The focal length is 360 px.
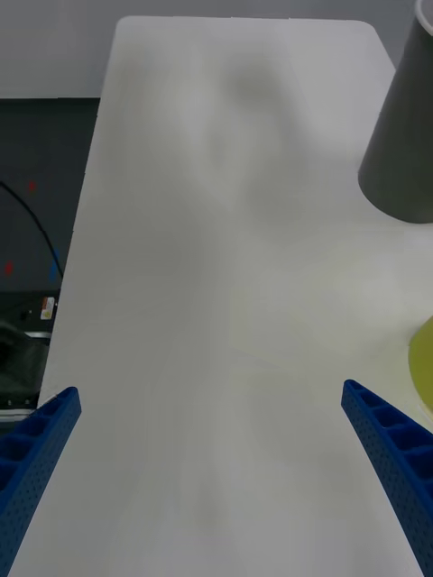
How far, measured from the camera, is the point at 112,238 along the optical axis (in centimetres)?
49.3

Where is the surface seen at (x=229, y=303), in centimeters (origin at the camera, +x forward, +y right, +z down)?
(45.4, 2.2, 1.5)

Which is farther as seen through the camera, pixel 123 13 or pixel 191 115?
pixel 123 13

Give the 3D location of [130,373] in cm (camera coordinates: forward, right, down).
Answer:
(39.9, -9.3, 9.2)

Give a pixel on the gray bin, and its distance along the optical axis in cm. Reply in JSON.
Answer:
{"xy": [405, 135], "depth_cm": 44.3}

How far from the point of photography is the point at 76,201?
1513mm

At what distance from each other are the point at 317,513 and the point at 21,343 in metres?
0.621

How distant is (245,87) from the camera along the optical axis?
70.3 centimetres

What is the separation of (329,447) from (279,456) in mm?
56

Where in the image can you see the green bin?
(422, 361)

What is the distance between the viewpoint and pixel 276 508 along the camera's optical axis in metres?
0.342

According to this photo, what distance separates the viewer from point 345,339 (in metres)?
0.440

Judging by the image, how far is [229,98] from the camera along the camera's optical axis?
26.80 inches

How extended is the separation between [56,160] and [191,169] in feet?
4.400

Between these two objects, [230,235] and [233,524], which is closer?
[233,524]

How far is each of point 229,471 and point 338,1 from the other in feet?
6.496

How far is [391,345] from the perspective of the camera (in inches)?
17.26

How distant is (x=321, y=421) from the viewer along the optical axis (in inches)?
15.26

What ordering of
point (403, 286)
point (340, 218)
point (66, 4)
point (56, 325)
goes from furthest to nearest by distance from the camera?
point (66, 4)
point (340, 218)
point (403, 286)
point (56, 325)
